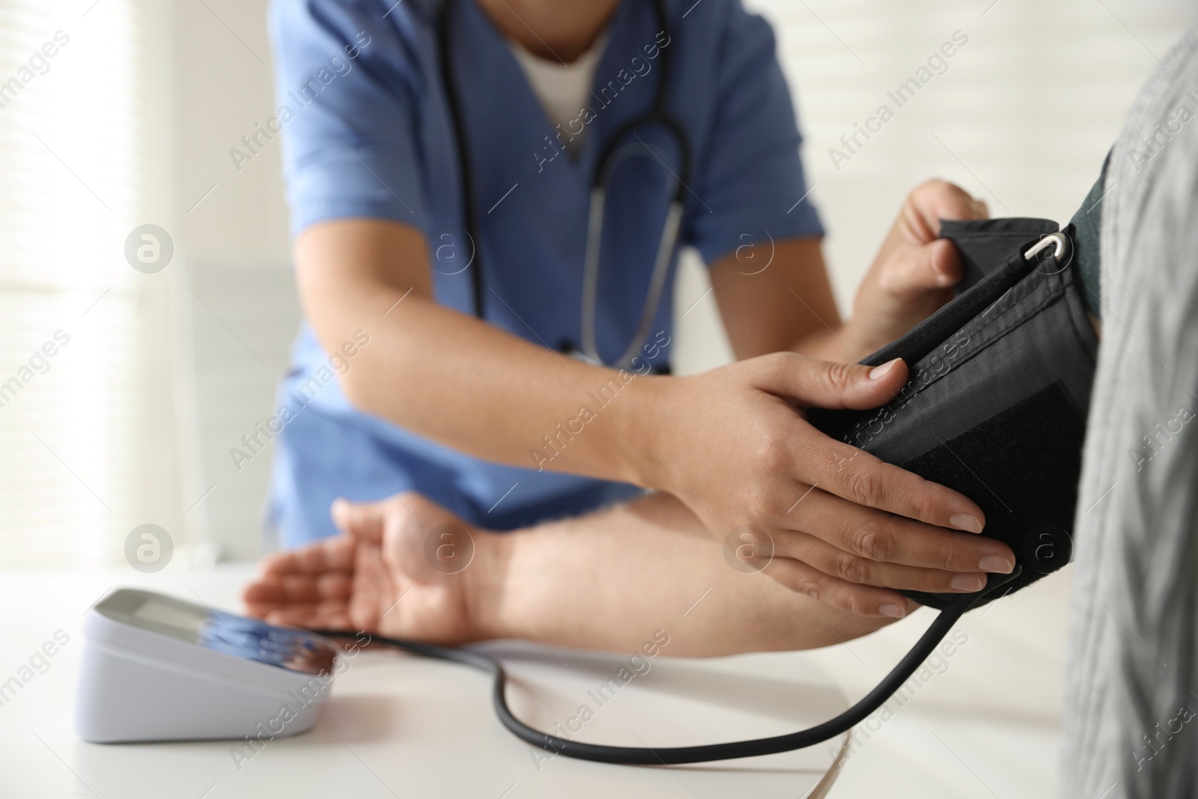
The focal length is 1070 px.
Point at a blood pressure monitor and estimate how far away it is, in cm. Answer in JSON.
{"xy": [195, 672], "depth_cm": 52.0}
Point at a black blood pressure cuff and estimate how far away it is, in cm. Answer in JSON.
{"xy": [994, 392], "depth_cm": 46.5}
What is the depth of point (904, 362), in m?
0.497
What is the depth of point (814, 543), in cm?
52.5
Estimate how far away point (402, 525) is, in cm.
73.4
